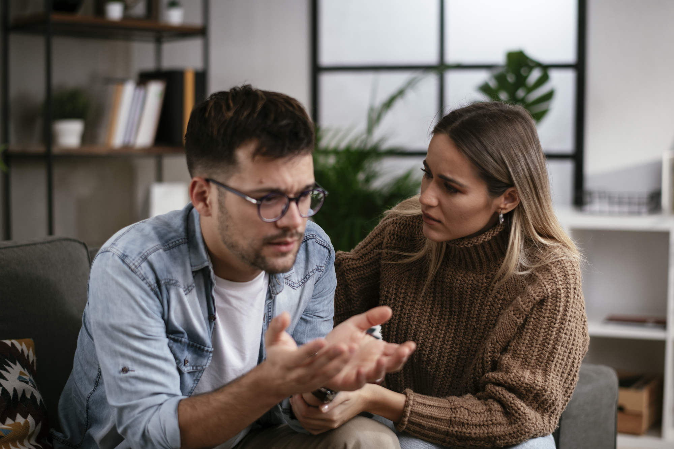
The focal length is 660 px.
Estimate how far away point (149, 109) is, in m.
2.939
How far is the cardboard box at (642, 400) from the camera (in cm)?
268.2
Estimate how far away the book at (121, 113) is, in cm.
288.9
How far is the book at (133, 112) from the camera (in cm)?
292.0
